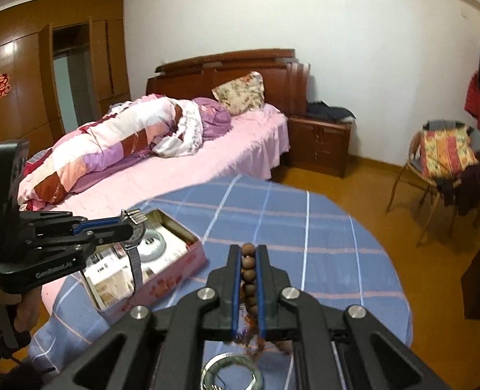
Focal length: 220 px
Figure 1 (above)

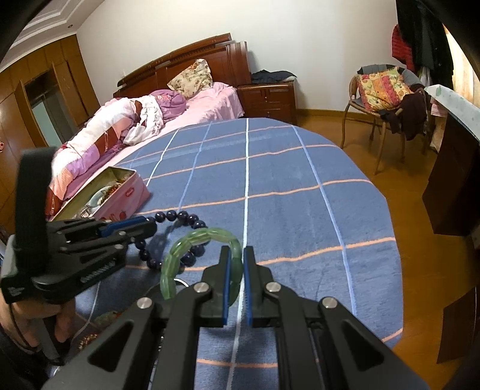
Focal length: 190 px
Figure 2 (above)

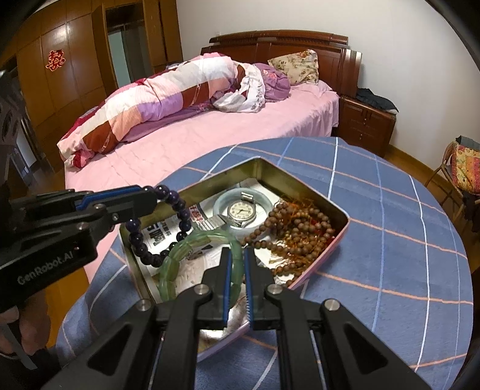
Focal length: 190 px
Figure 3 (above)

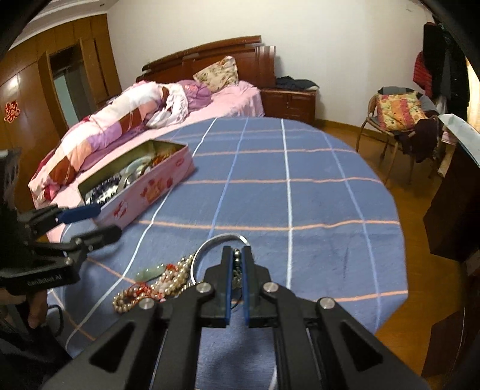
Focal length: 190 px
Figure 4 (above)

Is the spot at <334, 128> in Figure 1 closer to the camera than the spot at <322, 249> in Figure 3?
No.
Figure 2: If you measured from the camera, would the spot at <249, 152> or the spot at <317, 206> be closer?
spot at <317, 206>
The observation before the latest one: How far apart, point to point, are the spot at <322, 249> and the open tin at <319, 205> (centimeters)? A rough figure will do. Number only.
5
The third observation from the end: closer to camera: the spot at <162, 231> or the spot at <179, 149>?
spot at <162, 231>
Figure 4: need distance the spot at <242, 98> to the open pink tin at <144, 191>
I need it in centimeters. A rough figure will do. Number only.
141
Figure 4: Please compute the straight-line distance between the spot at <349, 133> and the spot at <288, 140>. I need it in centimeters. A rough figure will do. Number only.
192
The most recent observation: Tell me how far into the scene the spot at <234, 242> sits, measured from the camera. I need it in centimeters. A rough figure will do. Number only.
20
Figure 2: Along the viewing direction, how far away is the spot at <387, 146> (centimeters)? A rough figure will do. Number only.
116
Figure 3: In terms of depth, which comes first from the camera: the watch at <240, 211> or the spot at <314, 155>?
watch at <240, 211>
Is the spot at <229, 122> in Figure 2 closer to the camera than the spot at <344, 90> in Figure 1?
Yes.
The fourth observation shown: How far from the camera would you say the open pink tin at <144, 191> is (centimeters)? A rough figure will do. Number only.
25
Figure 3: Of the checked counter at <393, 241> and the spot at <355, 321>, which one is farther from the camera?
checked counter at <393, 241>
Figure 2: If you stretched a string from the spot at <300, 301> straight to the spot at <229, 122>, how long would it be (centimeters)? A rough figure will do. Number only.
41
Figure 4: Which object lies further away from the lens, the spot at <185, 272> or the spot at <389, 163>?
spot at <389, 163>
